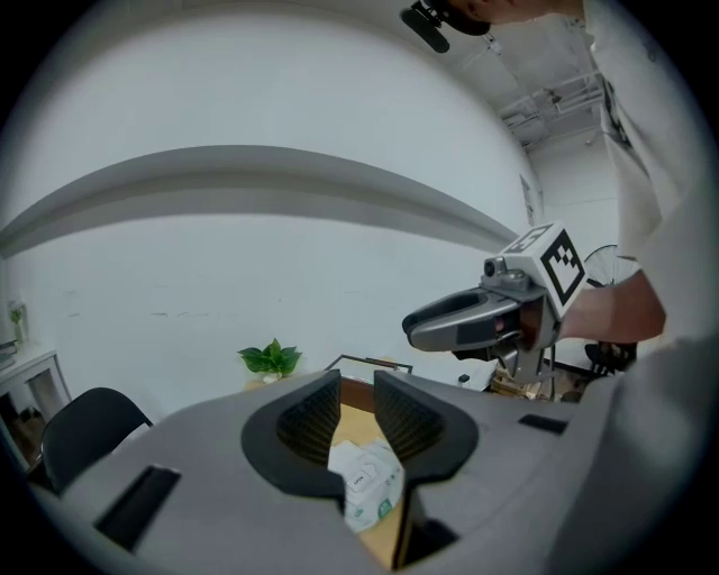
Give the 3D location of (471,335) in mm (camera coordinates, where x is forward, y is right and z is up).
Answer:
(126, 94, -41)

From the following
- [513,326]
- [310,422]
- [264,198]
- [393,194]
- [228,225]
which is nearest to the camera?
[310,422]

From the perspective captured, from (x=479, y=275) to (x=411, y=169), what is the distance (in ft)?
2.981

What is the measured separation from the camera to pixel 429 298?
86.3cm

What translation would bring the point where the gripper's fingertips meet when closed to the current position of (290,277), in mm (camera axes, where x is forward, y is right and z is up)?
(473, -259, 85)

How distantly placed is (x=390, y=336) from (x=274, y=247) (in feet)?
2.032

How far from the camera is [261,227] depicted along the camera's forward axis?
0.529 meters

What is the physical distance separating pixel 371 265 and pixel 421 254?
0.987 ft

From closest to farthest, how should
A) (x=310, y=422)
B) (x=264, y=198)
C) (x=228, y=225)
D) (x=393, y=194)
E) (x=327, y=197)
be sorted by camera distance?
(x=310, y=422) → (x=228, y=225) → (x=264, y=198) → (x=327, y=197) → (x=393, y=194)

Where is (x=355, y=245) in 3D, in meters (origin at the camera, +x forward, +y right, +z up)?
(0.678, -0.019, 0.169)

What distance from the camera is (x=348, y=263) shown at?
0.670 meters

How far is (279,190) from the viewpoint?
54.1 centimetres

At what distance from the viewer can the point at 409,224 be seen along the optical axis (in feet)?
2.581

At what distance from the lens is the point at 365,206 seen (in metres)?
0.687

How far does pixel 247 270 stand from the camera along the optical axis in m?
0.521

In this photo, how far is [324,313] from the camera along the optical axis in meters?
0.640

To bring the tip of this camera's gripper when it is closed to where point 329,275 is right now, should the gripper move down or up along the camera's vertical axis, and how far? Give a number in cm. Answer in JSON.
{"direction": "up", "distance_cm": 9.6}

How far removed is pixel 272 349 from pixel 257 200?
0.529 metres

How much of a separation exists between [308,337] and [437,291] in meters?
0.702

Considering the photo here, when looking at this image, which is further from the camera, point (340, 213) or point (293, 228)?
point (340, 213)

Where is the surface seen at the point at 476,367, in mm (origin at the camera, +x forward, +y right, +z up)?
(1173, 974, -678)

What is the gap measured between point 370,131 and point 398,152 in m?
0.134

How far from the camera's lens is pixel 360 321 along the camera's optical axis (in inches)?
27.68

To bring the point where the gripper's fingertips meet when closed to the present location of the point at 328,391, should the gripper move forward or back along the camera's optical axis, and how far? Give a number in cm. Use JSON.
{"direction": "back", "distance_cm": 2.0}

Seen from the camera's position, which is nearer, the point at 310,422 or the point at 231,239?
the point at 310,422

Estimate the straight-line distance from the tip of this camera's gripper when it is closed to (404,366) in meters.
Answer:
0.628
